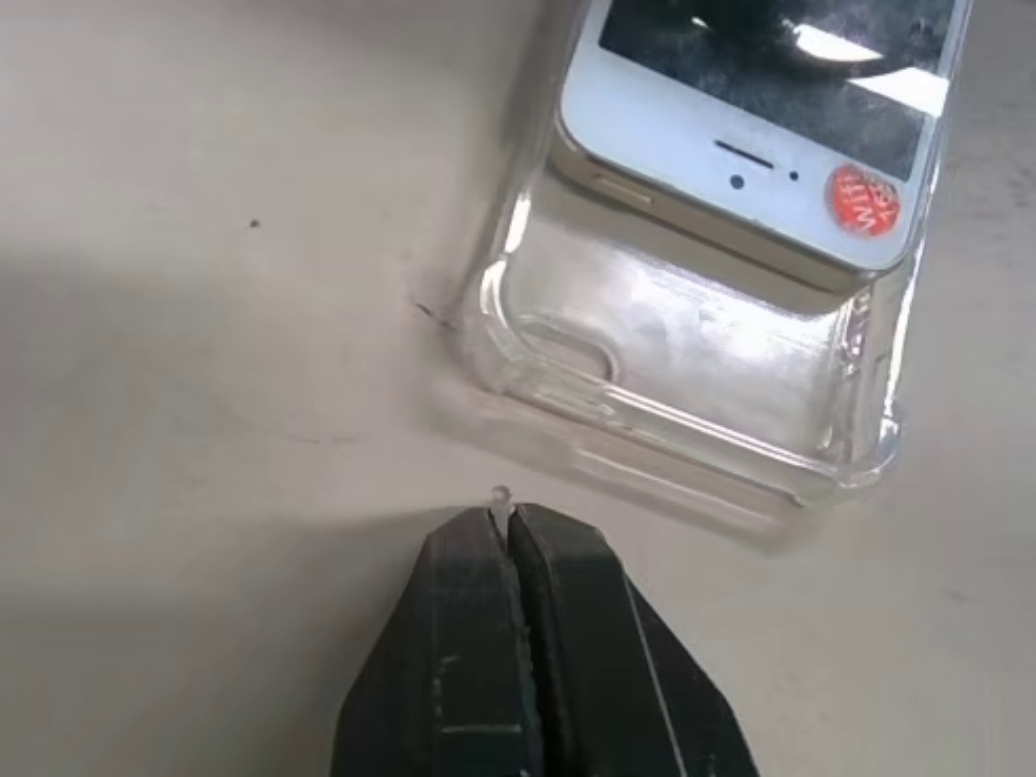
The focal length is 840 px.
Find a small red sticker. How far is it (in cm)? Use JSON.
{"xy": [866, 205], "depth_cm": 11.5}
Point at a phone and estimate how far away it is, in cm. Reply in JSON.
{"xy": [778, 135], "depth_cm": 11.4}
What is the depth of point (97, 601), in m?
0.10
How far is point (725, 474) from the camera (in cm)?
11.3
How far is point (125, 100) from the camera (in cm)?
11.0
